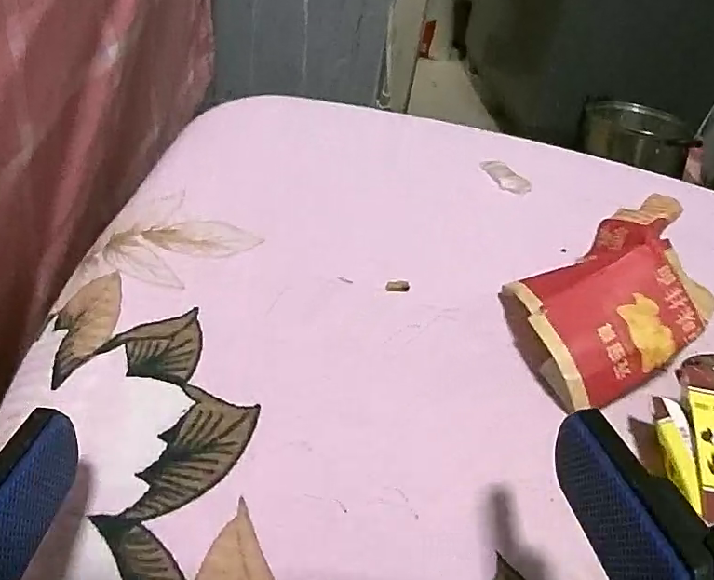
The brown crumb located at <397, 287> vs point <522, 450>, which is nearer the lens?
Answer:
Point <522, 450>, by the look of it.
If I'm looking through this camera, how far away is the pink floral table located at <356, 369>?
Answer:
It's about 16.3 cm away.
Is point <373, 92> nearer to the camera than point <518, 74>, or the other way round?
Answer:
Going with point <373, 92>.
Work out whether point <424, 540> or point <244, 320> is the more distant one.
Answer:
That's point <244, 320>.
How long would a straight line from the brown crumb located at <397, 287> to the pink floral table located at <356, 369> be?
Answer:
Estimated: 3.9 cm.
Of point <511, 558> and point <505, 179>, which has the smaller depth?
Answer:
The nearer one is point <511, 558>.
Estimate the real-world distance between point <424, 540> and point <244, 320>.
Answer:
It comes to 8.1 cm.
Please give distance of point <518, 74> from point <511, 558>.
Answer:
119.7 cm
